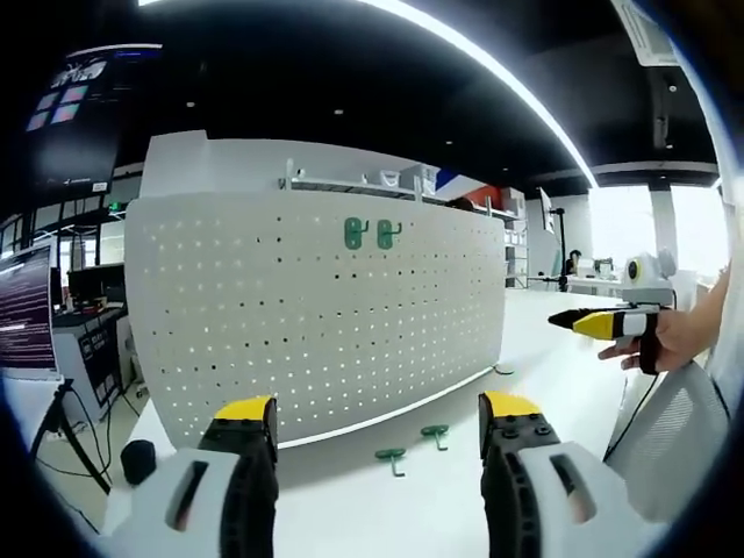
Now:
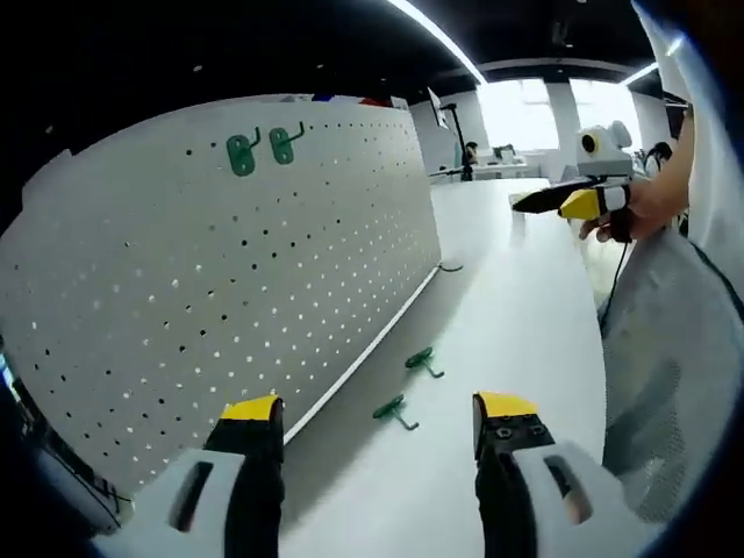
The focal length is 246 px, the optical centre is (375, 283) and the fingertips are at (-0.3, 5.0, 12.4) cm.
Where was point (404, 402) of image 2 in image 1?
[404, 456]
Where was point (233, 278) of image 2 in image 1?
[321, 315]
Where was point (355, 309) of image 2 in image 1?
[402, 375]
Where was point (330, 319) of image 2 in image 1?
[380, 373]
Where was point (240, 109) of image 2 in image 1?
[361, 198]
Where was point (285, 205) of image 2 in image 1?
[376, 279]
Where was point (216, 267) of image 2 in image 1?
[312, 303]
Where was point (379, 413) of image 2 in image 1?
[381, 455]
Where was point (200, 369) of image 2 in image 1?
[271, 361]
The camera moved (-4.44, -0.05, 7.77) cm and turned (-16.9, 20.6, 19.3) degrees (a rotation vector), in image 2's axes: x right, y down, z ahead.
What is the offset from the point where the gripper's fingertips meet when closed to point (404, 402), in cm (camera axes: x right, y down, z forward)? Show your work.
Match in image 1: (404, 456)
Lens distortion: too large to triangulate
Estimated depth ≈ 27.6 cm
Right of the camera ≈ 3.5 cm
Down from the camera ≈ 14.6 cm
From the fingertips = (right, down, depth) - fingertips = (3.5, 14.6, 27.6) - (-0.3, 5.0, 12.4) = (3.8, 9.6, 15.2) cm
Between the fingers? no
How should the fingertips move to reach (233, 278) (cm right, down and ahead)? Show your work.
Match in image 1: (321, 315)
Lens distortion: too large to triangulate
Estimated depth ≈ 20.1 cm
Right of the camera ≈ -13.2 cm
Down from the camera ≈ -0.5 cm
From the fingertips = (right, down, depth) - fingertips = (-13.2, -0.5, 20.1) - (-0.3, 5.0, 12.4) = (-12.9, -5.5, 7.7) cm
Between the fingers? no
